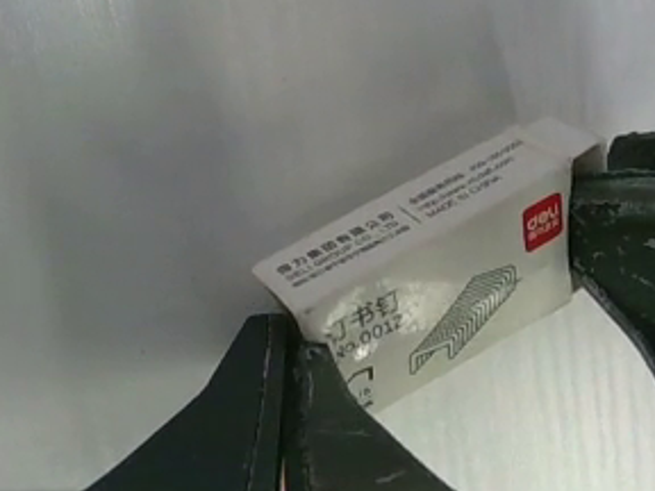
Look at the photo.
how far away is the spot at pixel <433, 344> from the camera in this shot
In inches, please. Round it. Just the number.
6
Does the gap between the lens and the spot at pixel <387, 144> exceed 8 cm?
yes
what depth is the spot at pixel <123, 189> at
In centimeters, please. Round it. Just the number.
13
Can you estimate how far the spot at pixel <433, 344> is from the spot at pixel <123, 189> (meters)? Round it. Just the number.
0.06
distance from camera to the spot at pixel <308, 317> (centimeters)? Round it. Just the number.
13
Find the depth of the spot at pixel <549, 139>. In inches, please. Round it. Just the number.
6
